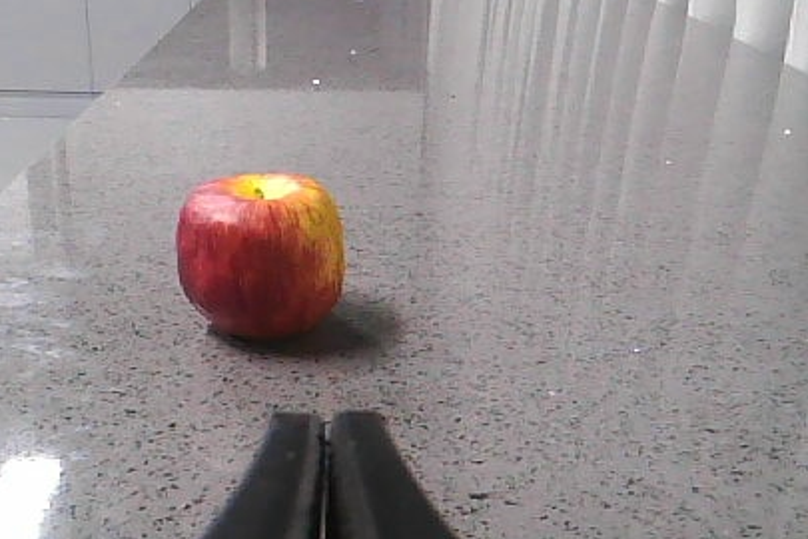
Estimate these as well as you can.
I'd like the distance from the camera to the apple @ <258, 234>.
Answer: 15 inches
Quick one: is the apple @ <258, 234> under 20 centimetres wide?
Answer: yep
